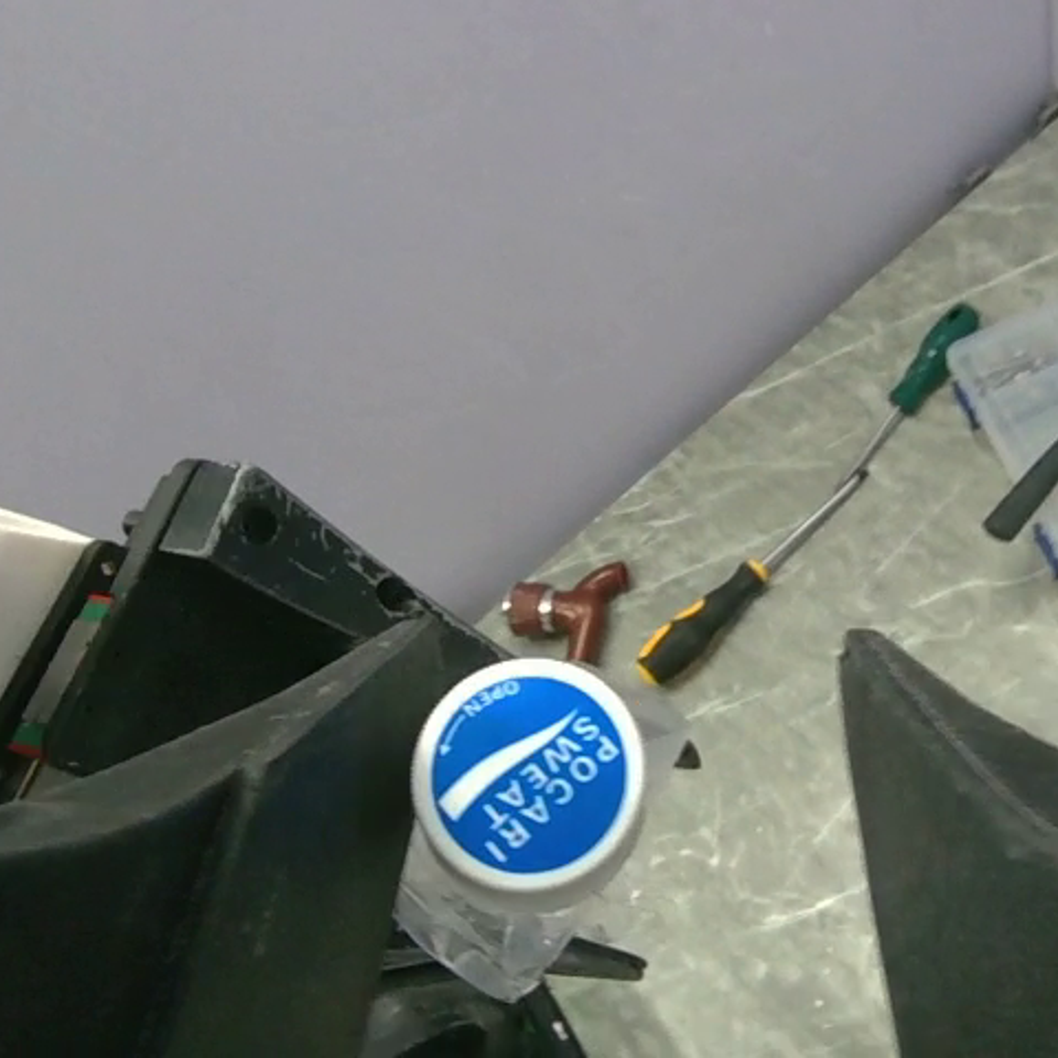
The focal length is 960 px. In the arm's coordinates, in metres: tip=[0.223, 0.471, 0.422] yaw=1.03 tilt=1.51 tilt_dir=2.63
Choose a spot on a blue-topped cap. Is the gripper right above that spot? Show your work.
Blue-topped cap: at (530, 748)
Going straight down, the gripper lands at: (1007, 1031)
Error right in the picture ≈ -0.003 m
Error up in the picture ≈ -0.025 m (measured in the arm's xy plane; from this camera angle, the point appears above the landing spot)
Picture right, in the arm's axes = (cos(yaw), sin(yaw)) = (cos(1.03), sin(1.03)) = (0.515, 0.857)
Picture up, in the arm's axes = (-sin(yaw), cos(yaw)) = (-0.857, 0.515)
Move = error right * picture right + error up * picture up = -0.003 * (0.515, 0.857) + (-0.025) * (-0.857, 0.515) = (0.020, -0.015) m
Target = tip + move = (0.223, 0.471) + (0.020, -0.015) = (0.243, 0.456) m
Length of the move = sqrt(0.020^2 + (-0.015)^2) = 0.025 m
Lined up (within 0.02 m)? 0.025 >= 0.02, so no
